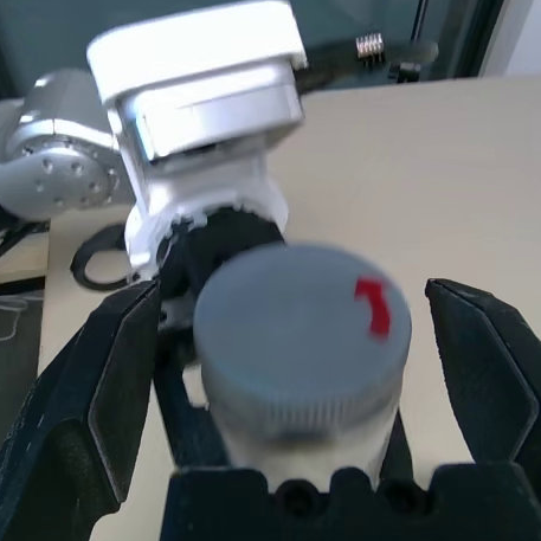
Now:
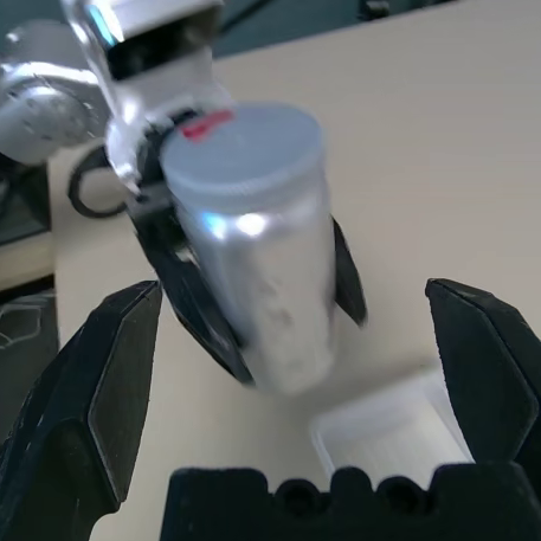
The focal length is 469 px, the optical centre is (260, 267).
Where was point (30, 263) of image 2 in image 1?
[16, 263]
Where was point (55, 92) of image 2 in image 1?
[76, 155]
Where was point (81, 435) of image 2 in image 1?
on the gripper
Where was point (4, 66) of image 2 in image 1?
[24, 119]
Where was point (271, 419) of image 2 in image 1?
hidden
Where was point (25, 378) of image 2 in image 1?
out of view
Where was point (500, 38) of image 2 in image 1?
[525, 122]
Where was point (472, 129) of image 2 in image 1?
[492, 216]
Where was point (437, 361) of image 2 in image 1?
hidden
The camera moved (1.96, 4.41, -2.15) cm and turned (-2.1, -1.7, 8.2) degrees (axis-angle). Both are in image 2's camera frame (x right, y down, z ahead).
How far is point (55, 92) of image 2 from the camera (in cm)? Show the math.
Match in image 1: (76, 155)
Lens distortion: small
Corrected for the turn = (76, 155) rotated by (2.1, 1.7, -8.2) degrees = (75, 165)
Parallax in y = 165 − 92 = 73 px
Pixels from centre = 165 − 267 = -102 px
Depth = (focal length × move down − pixels from centre × move ahead) / parallax = (469 × 4.41 − (-102) × (-2.15)) / 73 = (2068.29 − 219.3) / 73 = 1848.99 / 73 = 25.3 cm
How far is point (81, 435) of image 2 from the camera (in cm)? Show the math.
Match in image 1: it moves with the camera, so can't triangulate
Depth by eye ≈ 7.6 cm
